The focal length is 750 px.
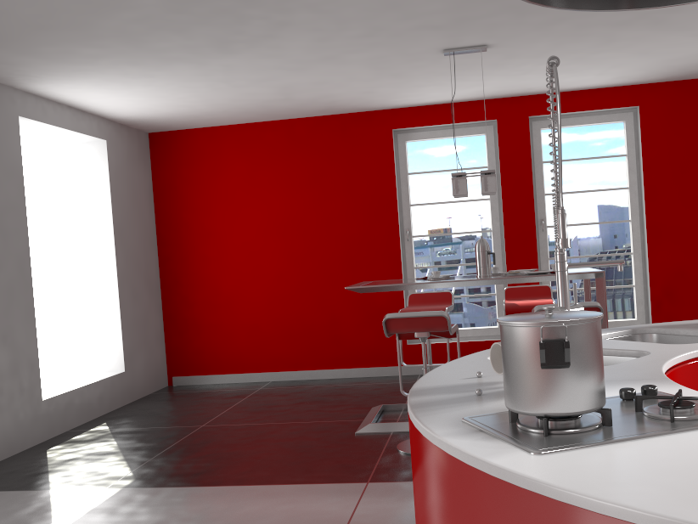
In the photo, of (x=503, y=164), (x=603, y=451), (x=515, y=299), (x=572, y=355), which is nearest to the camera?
(x=603, y=451)

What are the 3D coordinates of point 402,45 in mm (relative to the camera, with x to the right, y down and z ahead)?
(359, -1460, 5099)

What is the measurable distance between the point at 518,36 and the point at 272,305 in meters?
3.72

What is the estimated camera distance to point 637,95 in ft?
22.7

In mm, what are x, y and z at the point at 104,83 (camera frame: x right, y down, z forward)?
(-1796, -1312, 5623)

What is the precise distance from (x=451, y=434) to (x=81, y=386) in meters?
5.40

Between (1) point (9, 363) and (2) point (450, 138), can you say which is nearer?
(1) point (9, 363)

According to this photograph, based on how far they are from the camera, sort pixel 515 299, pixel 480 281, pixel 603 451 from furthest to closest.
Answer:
pixel 515 299, pixel 480 281, pixel 603 451

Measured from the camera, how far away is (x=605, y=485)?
1016mm

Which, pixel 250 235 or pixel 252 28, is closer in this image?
pixel 252 28

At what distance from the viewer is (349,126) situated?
740 centimetres

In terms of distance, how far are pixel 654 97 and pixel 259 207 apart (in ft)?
12.8

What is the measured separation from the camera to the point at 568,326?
4.16 feet

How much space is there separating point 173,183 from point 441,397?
645 cm

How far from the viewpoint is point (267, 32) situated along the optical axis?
15.2 feet

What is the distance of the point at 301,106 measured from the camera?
694cm

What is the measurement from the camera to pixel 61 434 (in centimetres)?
581

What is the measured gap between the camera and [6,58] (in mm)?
4815

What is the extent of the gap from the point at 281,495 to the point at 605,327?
92.1 inches

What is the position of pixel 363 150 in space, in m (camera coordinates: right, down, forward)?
(0.14, -1.09, 7.38)

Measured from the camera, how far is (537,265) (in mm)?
7115

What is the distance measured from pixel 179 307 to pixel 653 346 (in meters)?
6.11

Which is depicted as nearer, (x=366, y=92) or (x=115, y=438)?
(x=115, y=438)
